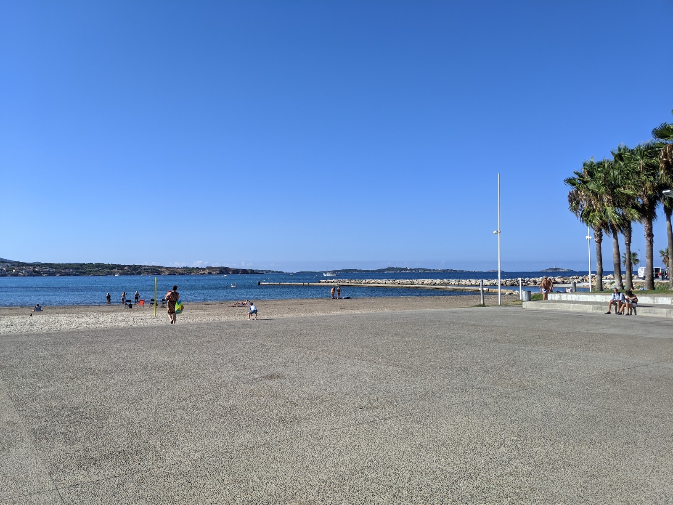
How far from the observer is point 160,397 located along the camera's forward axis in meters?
6.58

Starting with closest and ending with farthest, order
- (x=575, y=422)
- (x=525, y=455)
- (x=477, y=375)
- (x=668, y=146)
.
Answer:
(x=525, y=455) < (x=575, y=422) < (x=477, y=375) < (x=668, y=146)

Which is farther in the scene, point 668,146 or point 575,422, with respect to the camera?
point 668,146

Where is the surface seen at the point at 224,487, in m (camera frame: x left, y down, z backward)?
(0.85, 1.79, -3.82)

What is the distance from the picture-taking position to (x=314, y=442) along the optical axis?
15.7 ft

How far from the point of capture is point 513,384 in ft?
23.9

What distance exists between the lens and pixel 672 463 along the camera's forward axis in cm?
425

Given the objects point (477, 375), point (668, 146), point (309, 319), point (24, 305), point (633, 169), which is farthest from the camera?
point (24, 305)

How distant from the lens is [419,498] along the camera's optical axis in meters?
3.62

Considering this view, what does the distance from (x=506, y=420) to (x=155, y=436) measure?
3672 mm

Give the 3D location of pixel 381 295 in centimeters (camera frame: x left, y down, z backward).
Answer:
(-635, 599, -7056)

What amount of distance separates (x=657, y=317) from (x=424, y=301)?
30.8 meters

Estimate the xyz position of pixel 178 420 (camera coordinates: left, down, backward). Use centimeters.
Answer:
(175, 185, -555)

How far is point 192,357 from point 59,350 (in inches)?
127

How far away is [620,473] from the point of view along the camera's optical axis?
160 inches

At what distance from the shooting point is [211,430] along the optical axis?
16.9ft

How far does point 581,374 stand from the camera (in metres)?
7.96

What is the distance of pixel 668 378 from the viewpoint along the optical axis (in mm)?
7723

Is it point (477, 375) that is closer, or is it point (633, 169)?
point (477, 375)

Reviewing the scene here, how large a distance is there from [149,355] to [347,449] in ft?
21.4

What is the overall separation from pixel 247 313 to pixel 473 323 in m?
18.3

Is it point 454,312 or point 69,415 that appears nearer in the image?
point 69,415

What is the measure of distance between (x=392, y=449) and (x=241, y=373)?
13.3ft
